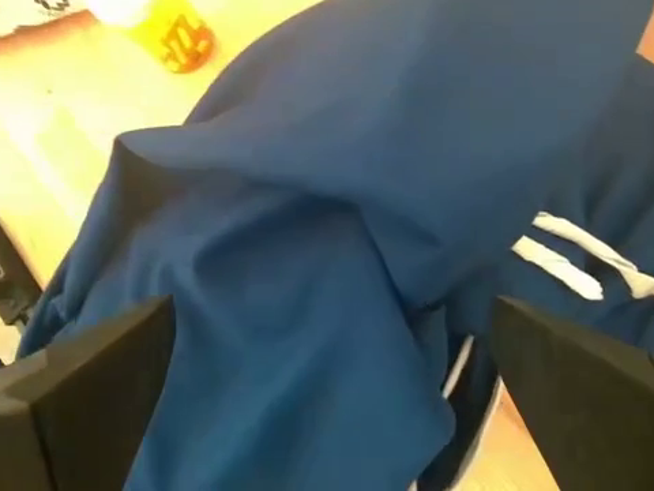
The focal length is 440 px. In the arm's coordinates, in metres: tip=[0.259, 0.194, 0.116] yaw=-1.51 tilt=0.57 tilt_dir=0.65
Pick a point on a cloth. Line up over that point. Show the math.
Cloth: pixel (323, 273)
Going straight down, the gripper lands at: (351, 317)
Gap right in the image ≈ -0.008 m
Gap up in the image ≈ 0.014 m
Image right, in the arm's axes = (cos(yaw), sin(yaw)) = (cos(-1.51), sin(-1.51)) = (0.061, -0.998)
Image up, in the arm's axes = (-sin(yaw), cos(yaw)) = (0.998, 0.061)
Move = gap right × image right + gap up × image up = -0.008 × (0.061, -0.998) + 0.014 × (0.998, 0.061) = (0.013, 0.009) m
Goal = tip + move = (0.259, 0.194) + (0.013, 0.009) = (0.272, 0.203) m
Distance to move = √(0.013² + 0.009²) = 0.016 m
Lined up to begin with (within 0.02 m)? 0.016 < 0.02, so yes
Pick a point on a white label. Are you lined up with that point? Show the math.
White label: pixel (568, 272)
Going straight down, the gripper lands at: (351, 317)
Gap right in the image ≈ 0.067 m
Gap up in the image ≈ 0.015 m
Image right, in the arm's axes = (cos(yaw), sin(yaw)) = (cos(-1.51), sin(-1.51)) = (0.061, -0.998)
Image up, in the arm's axes = (-sin(yaw), cos(yaw)) = (0.998, 0.061)
Move = gap right × image right + gap up × image up = 0.067 × (0.061, -0.998) + 0.015 × (0.998, 0.061) = (0.019, -0.066) m
Goal = tip + move = (0.259, 0.194) + (0.019, -0.066) = (0.278, 0.128) m
Distance to move = √(0.019² + (-0.066)²) = 0.069 m
Lined up (within 0.02 m)? 0.069 ≥ 0.02, so no
